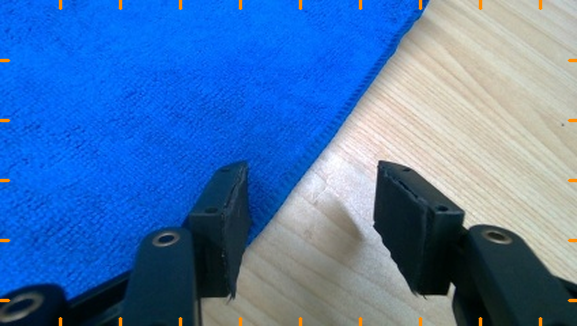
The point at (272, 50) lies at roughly 133 millimeters from the camera.
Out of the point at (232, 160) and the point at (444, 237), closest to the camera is the point at (444, 237).
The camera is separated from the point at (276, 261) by 106 millimeters.
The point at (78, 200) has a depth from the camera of 88 millimeters.
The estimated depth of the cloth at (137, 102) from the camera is 103 millimeters.
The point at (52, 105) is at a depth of 97 millimeters.
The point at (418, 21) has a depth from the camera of 170 millimeters.
